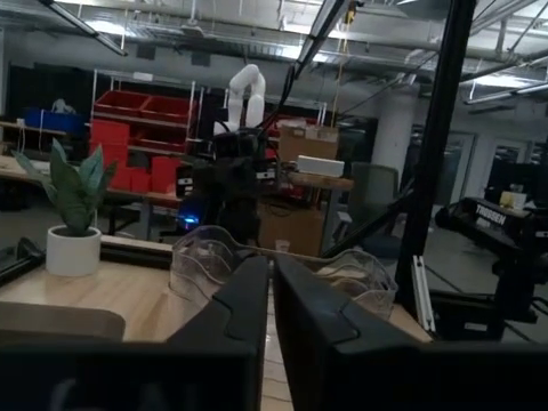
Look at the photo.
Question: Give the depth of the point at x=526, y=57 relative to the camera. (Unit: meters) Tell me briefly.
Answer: That's 3.93 metres.

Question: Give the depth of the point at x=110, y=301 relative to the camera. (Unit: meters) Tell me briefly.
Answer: That's 0.58 metres.

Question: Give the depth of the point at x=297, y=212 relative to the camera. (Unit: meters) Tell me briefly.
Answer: That's 2.59 metres.

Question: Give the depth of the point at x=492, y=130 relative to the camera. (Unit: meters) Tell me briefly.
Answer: That's 4.75 metres.

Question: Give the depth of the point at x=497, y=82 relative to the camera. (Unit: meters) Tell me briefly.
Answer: That's 4.51 metres.

